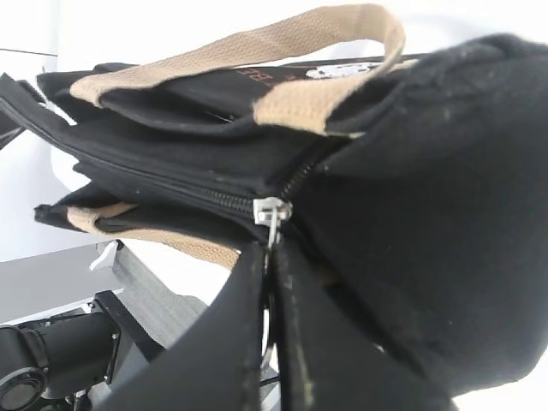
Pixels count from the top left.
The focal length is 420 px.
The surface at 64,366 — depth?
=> Somewhere near 498 millimetres.
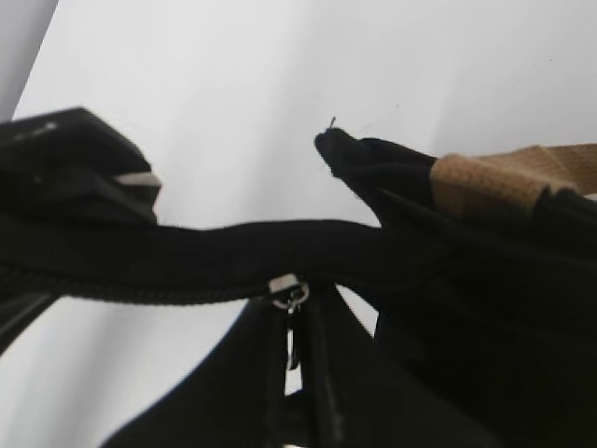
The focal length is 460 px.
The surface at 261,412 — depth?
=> Somewhere near 62 millimetres.
